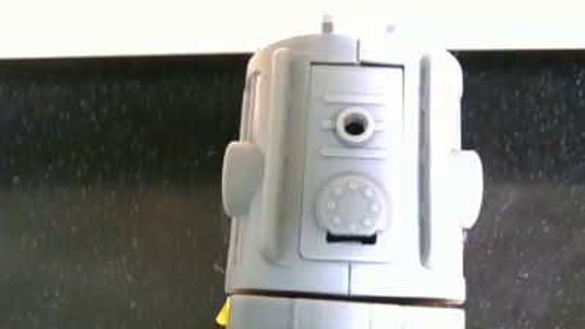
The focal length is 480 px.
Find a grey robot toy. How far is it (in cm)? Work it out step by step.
Location: (350, 209)
Opposite edges: (230, 246), (462, 246)
Apparent span = 462 - 230 = 232 px
Actual span ~ 4.2 cm
Depth = focal length * actual span / apparent span = 480 * 4.2 / 232 = 8.7 cm
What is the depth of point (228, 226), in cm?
23.8
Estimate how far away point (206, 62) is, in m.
0.265
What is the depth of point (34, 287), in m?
0.232
